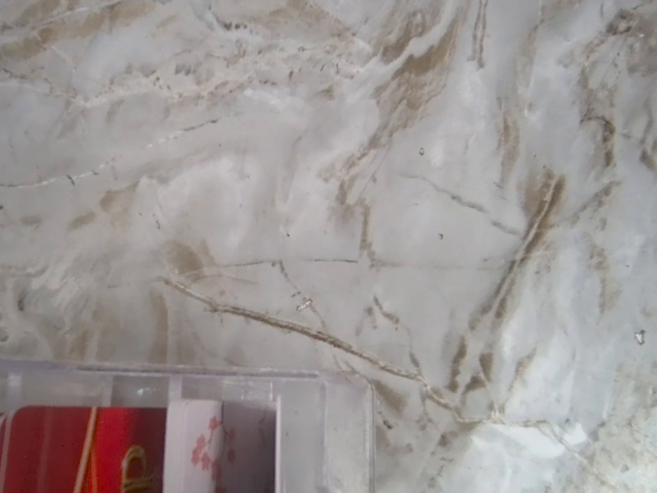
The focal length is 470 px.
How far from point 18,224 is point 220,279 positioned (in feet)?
0.25

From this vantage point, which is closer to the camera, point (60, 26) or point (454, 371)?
point (454, 371)

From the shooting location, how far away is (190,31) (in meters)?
0.18

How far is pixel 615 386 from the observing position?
0.15 metres

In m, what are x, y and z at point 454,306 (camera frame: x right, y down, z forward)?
(0.040, 0.020, 0.159)

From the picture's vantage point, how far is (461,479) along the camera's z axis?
14.3 centimetres

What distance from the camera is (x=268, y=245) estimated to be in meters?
0.16

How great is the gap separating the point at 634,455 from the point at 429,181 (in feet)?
0.34

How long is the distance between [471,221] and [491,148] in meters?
0.03

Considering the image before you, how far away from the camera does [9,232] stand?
6.12 inches

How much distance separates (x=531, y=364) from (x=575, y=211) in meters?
0.05

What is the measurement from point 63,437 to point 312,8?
0.16 m

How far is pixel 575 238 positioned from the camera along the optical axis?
16.8 centimetres

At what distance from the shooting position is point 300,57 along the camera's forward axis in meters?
0.18

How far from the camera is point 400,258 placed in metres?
0.16

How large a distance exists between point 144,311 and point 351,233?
0.07 meters

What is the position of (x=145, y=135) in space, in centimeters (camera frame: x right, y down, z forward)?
(-6.7, -3.6, 16.9)

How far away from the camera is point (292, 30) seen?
0.18 m

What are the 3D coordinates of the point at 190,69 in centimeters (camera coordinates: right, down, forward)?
(-5.2, -5.9, 17.7)

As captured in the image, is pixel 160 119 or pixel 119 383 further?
pixel 160 119

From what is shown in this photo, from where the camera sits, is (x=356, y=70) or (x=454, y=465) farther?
(x=356, y=70)
